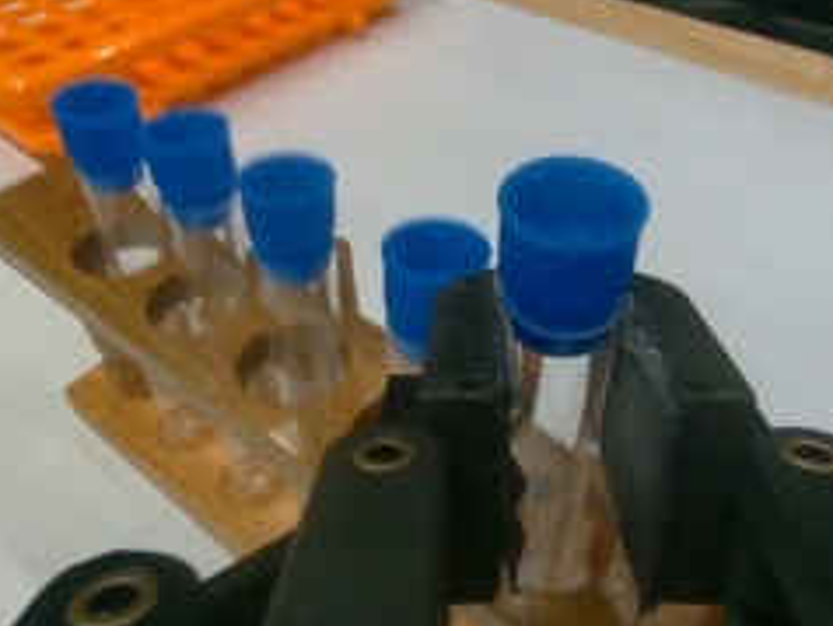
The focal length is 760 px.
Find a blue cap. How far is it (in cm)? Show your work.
Pixel: (575, 201)
Edges: (574, 159), (574, 354)
Apparent size = 354 - 159 = 195 px
True size ~ 2.0 cm
Distance = focal length * true size / apparent size = 760 * 2.0 / 195 = 7.8 cm
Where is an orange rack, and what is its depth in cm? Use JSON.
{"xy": [176, 8], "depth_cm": 37.1}
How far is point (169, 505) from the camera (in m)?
0.223
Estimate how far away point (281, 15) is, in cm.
41.4
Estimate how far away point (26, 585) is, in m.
0.207
